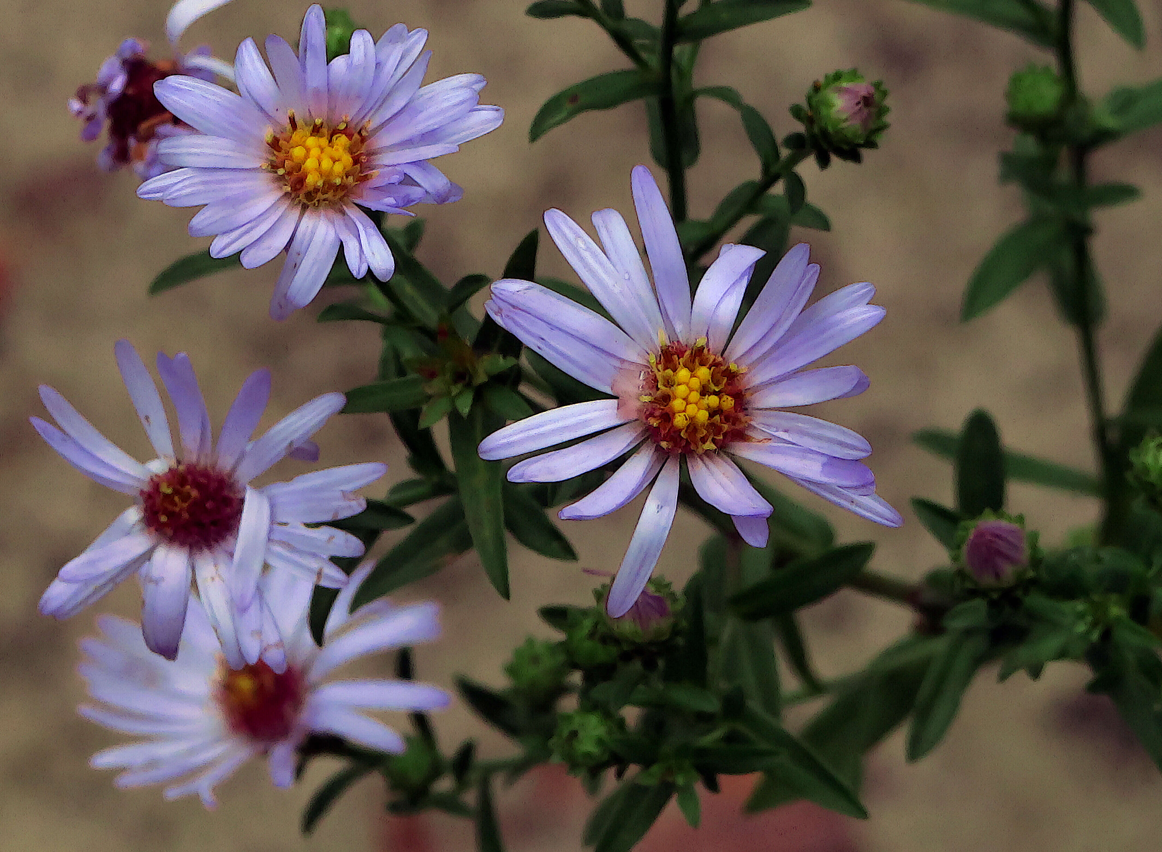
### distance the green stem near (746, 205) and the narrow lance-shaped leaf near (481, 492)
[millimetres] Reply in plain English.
My estimate is 33 mm.

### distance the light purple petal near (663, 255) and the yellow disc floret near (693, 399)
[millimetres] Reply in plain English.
My estimate is 11 mm.

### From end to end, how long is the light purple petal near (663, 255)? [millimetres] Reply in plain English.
I'd guess 13 mm.

